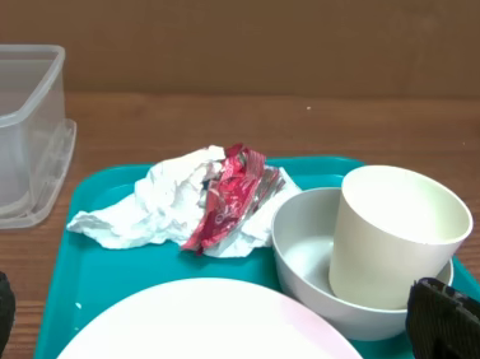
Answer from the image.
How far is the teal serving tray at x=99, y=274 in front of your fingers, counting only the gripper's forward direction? The teal serving tray at x=99, y=274 is 6.5 inches ahead.
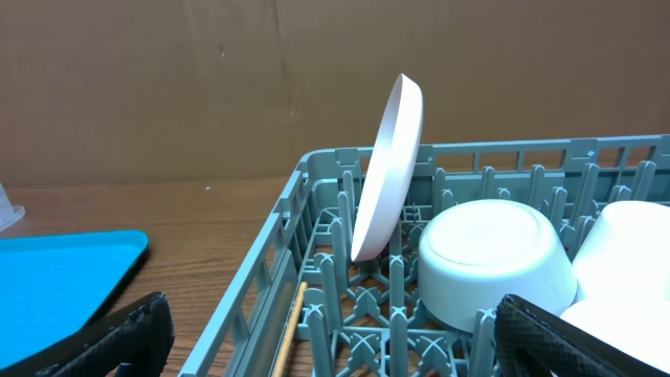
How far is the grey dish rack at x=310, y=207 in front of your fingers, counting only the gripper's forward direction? The grey dish rack at x=310, y=207 is 12.4 inches ahead.
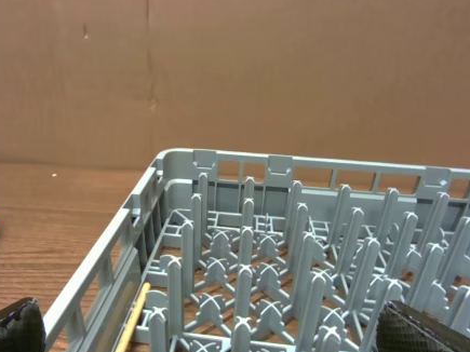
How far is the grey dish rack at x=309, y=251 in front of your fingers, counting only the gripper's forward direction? The grey dish rack at x=309, y=251 is 7.4 inches ahead.
